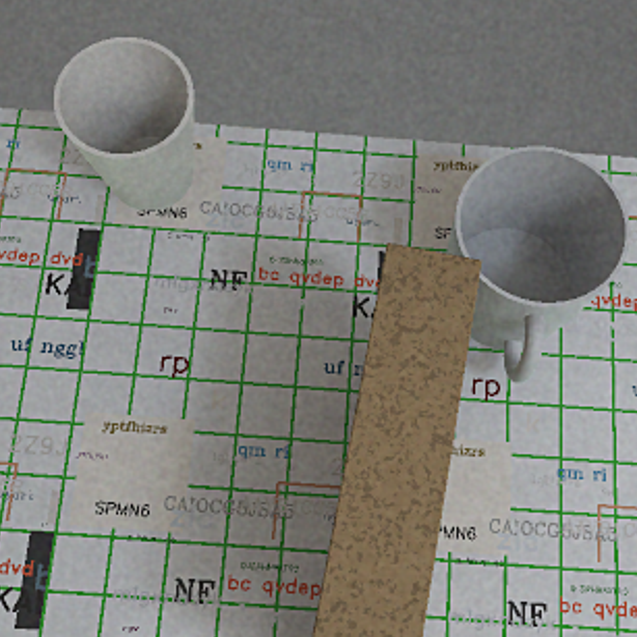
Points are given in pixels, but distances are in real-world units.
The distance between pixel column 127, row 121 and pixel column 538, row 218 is 25.9 cm.
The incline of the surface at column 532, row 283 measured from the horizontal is 0°.
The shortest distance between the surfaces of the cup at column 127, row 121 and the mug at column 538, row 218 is 15.2 cm.
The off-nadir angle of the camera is 20°.
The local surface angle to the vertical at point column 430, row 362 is 90°.
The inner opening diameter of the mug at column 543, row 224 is 8.7 cm.
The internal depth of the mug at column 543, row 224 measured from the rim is 8.1 cm.
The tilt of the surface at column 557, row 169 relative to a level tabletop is 87°.
